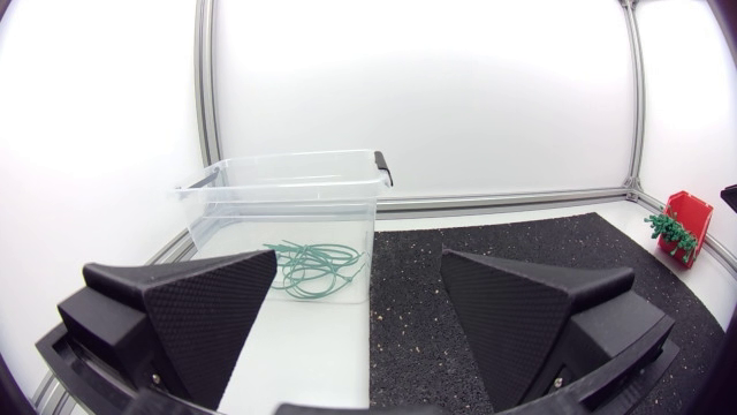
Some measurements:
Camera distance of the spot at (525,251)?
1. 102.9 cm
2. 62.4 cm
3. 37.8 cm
3
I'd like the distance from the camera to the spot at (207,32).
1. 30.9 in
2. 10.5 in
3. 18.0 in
3
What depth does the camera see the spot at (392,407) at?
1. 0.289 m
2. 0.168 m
2
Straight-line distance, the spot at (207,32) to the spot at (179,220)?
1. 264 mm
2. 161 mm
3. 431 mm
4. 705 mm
3
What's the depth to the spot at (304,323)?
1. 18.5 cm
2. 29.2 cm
2
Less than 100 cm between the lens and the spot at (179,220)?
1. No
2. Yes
2
